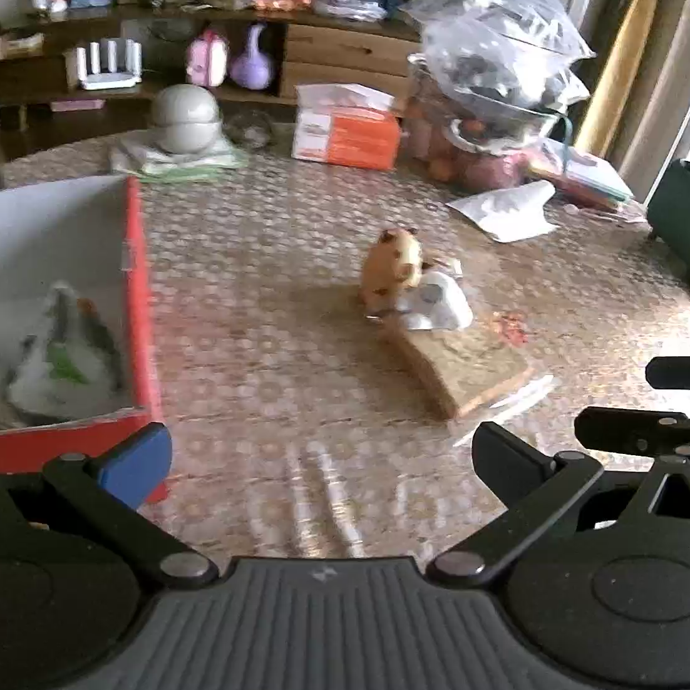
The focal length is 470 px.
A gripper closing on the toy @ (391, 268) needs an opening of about 5 cm.
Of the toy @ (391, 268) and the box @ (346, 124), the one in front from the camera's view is the toy.
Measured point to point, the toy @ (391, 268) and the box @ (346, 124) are 27 cm apart.
